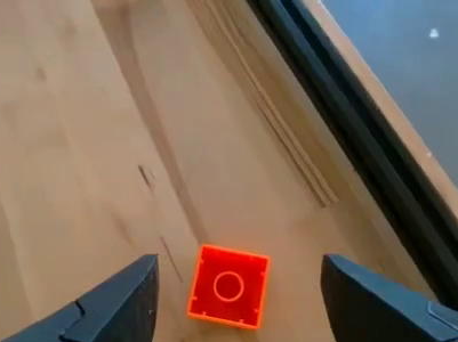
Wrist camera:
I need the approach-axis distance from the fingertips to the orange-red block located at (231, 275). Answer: 4.8 centimeters
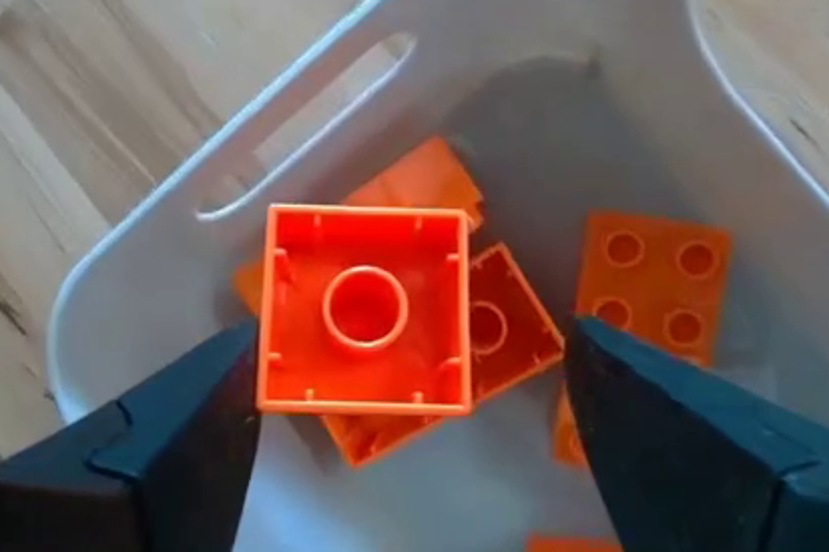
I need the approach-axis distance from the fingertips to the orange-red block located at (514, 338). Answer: 4.9 centimeters
